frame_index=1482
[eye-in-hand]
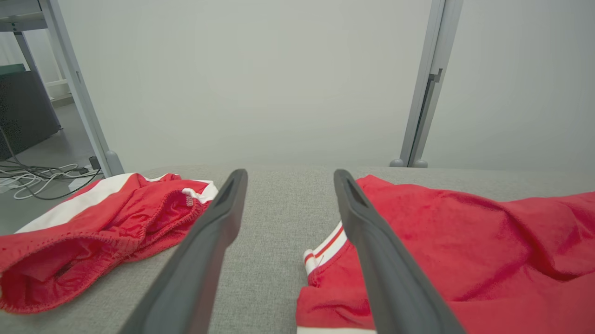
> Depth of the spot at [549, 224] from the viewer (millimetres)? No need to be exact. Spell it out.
one hundred ninety-seven millimetres
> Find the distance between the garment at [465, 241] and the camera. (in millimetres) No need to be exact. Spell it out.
two hundred seven millimetres
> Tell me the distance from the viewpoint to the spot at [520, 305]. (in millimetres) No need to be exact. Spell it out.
one hundred sixty-eight millimetres
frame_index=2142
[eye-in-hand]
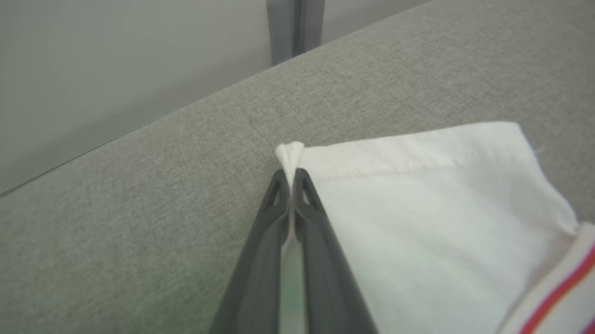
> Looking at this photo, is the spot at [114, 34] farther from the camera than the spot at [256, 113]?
yes
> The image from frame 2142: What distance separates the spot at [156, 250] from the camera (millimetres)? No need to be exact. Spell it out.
eighty-nine millimetres
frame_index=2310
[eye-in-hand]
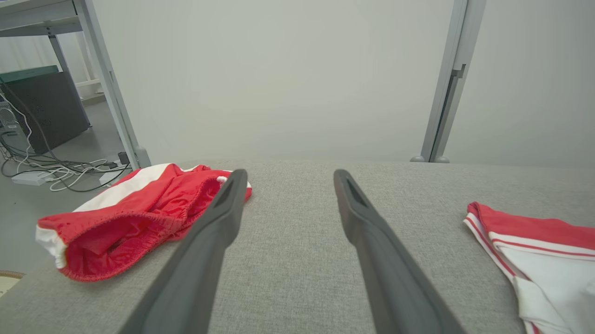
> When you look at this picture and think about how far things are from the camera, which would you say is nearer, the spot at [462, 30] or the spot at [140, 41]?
the spot at [462, 30]
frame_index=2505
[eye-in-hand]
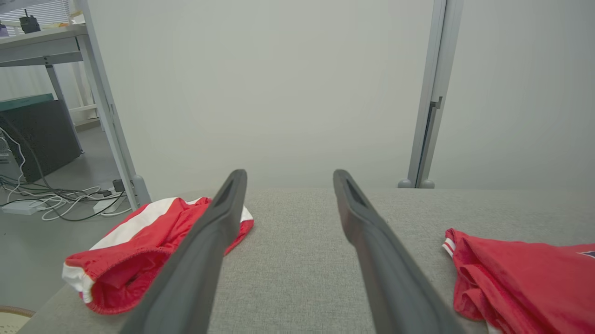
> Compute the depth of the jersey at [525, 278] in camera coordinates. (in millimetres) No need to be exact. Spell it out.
two hundred millimetres
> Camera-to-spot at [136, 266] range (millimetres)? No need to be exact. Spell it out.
two hundred forty-seven millimetres
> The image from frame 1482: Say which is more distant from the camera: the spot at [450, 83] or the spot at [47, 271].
the spot at [450, 83]
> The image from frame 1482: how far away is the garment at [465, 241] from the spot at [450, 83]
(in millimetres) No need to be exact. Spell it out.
five hundred thirty-two millimetres
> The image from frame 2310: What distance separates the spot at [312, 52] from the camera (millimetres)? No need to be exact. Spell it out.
six hundred five millimetres
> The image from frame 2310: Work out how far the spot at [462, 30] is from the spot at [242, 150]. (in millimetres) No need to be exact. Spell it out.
seven hundred four millimetres
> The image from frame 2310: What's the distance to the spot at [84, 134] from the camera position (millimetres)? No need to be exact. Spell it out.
one thousand seven hundred eighteen millimetres
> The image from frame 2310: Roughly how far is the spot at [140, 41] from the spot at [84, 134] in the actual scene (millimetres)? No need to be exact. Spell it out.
one thousand six hundred eight millimetres
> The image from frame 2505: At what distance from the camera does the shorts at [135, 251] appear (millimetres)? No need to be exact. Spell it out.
two hundred thirty-three millimetres
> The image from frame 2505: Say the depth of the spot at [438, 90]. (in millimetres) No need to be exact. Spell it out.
six hundred twenty-nine millimetres
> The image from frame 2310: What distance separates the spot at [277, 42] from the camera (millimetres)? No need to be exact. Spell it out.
six hundred six millimetres
